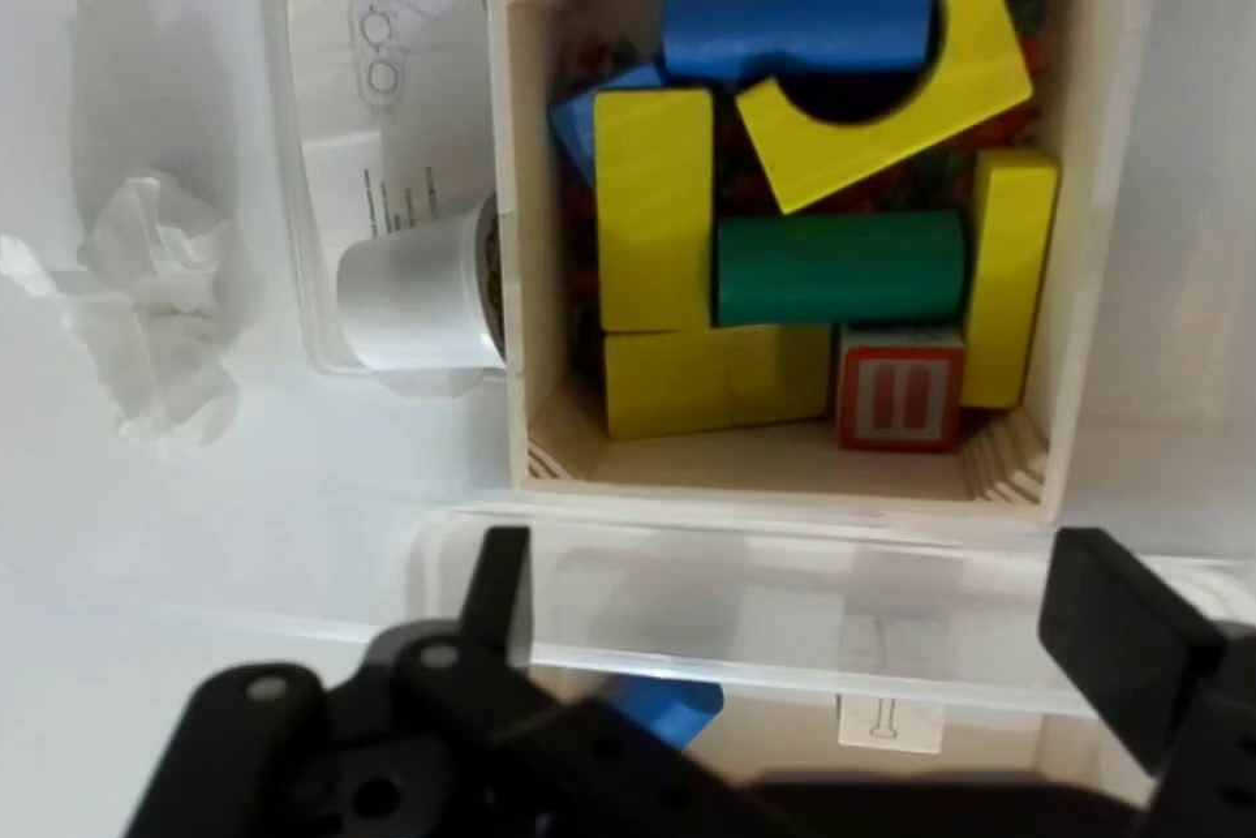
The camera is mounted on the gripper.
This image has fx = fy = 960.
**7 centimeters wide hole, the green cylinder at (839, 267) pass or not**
Yes

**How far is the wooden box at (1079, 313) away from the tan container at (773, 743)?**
Best guess: 19.4 centimeters.

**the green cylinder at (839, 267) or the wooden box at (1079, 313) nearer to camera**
The nearer one is the wooden box.

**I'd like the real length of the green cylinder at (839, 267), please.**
My estimate is 6.3 centimeters.

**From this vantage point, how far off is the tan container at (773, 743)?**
About 34.4 centimeters.

